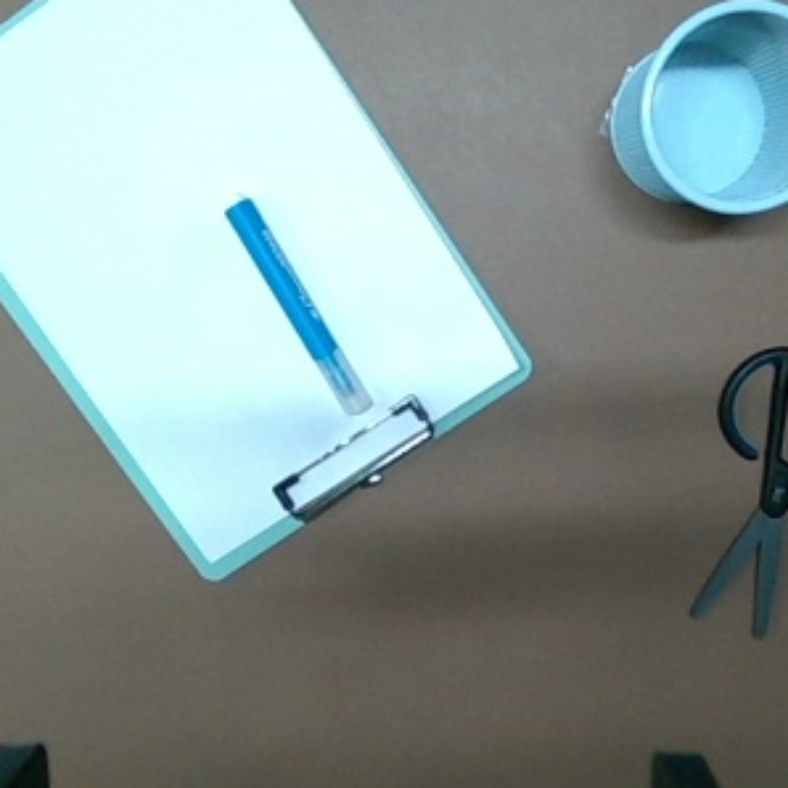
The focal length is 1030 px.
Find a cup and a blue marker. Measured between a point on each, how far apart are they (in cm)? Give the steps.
Cup: at (728, 122), depth ≈ 52.6 cm
Blue marker: at (257, 241), depth ≈ 53.7 cm
Offset across the image ≈ 25.1 cm
Depth offset = 53.7 - 52.6 = 1.1 cm
Distance = sqrt(offset across the image^2 + depth offset^2) = sqrt(25.1^2 + 1.1^2) = 25.1 cm
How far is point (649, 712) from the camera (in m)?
0.591
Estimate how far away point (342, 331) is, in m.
0.556
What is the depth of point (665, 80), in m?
0.521
